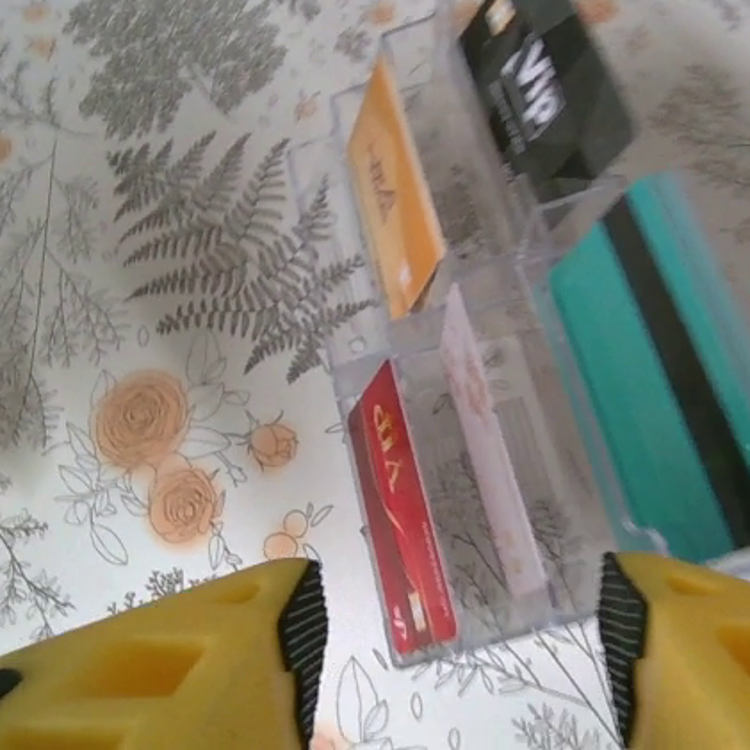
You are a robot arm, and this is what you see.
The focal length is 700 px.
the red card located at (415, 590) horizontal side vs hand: Left.
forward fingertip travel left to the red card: 8.8 cm.
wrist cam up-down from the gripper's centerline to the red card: Down: 9.2 cm.
